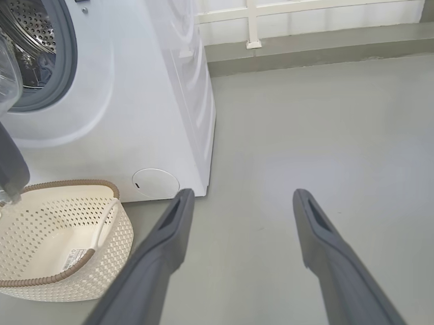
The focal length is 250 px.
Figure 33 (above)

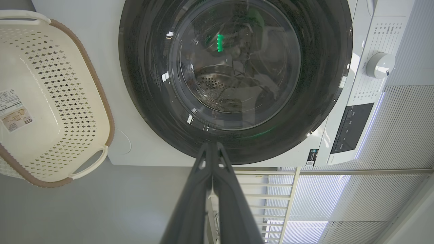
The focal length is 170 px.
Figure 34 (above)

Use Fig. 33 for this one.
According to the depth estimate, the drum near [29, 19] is 25 inches from the camera.
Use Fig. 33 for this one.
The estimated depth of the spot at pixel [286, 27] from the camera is 42 inches.
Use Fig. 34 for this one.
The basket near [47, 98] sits 15 inches from the camera.
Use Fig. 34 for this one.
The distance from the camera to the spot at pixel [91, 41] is 14 inches.
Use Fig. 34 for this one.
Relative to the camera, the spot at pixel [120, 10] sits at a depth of 12 inches.
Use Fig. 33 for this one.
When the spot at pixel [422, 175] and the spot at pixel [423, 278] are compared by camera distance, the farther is the spot at pixel [422, 175].
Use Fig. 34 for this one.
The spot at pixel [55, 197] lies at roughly 15 inches from the camera.
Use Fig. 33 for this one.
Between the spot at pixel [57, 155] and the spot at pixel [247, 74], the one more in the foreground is the spot at pixel [57, 155].
